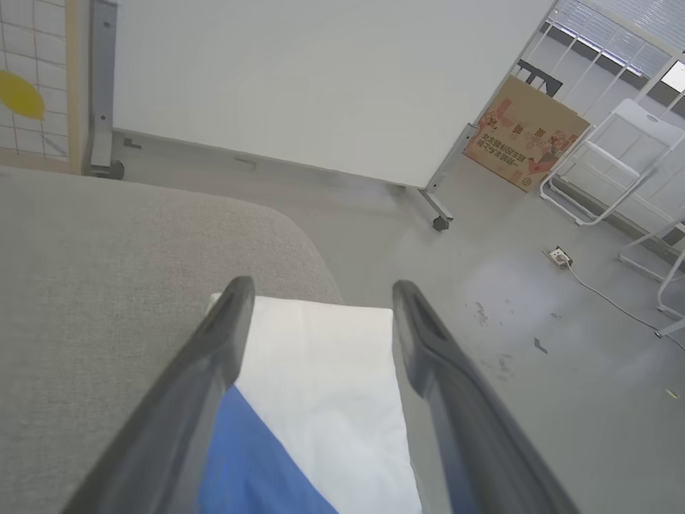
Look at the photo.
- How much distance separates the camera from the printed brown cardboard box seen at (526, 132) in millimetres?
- about 2364 millimetres
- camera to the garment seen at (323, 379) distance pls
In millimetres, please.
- about 228 millimetres
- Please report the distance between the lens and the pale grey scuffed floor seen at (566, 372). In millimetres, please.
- about 1174 millimetres
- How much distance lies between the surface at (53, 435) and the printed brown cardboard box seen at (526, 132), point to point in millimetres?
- about 2722 millimetres
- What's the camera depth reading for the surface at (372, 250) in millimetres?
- about 1228 millimetres
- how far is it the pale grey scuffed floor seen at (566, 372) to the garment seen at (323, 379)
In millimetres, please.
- about 1224 millimetres
